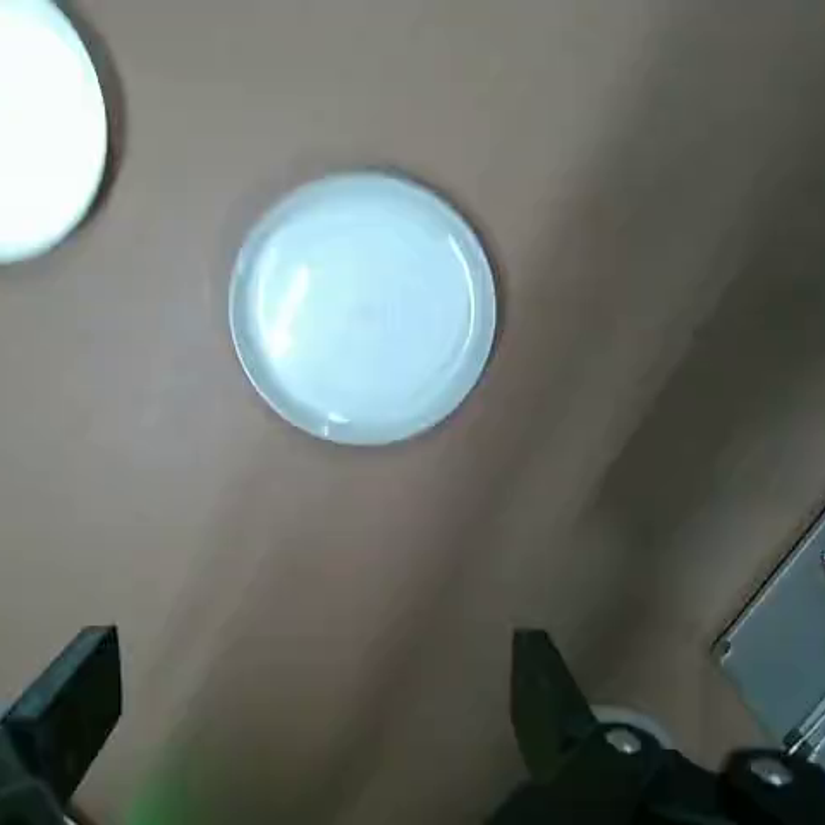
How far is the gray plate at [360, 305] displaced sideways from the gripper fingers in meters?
Right 0.006 metres
